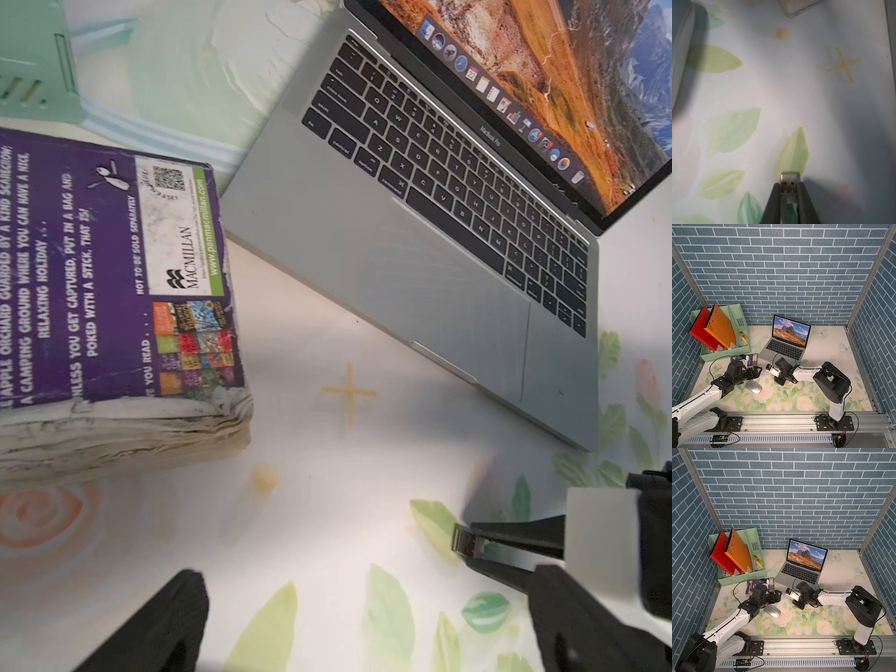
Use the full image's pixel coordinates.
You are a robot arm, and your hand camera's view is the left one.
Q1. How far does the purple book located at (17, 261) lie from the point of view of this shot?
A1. The purple book located at (17, 261) sits 13.2 centimeters from the camera.

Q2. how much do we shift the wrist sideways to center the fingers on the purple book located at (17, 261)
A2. Compared with the fingertips, the purple book located at (17, 261) sits off to the side by 12.3 centimeters to the left.

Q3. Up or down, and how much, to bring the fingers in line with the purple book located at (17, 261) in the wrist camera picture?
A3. The gripper's vertical error to the purple book located at (17, 261), expressed in its own frame, is 5.8 centimeters up.

